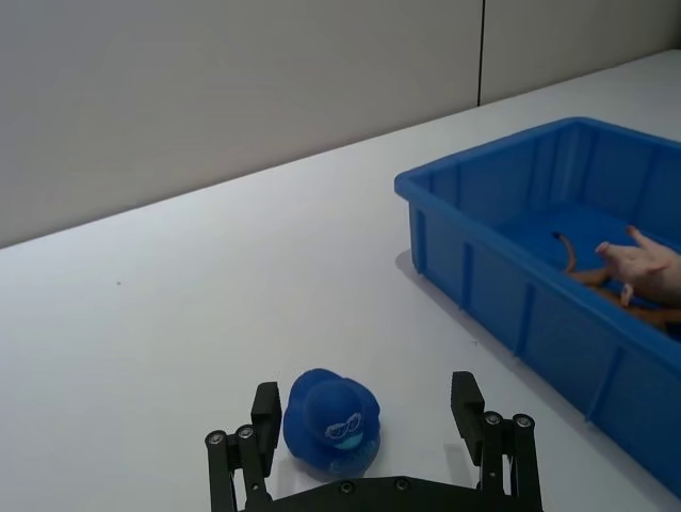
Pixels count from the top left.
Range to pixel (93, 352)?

approx. 276 mm

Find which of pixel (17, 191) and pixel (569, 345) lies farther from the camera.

pixel (17, 191)

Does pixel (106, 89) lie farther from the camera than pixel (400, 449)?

yes

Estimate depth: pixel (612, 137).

approx. 300 mm

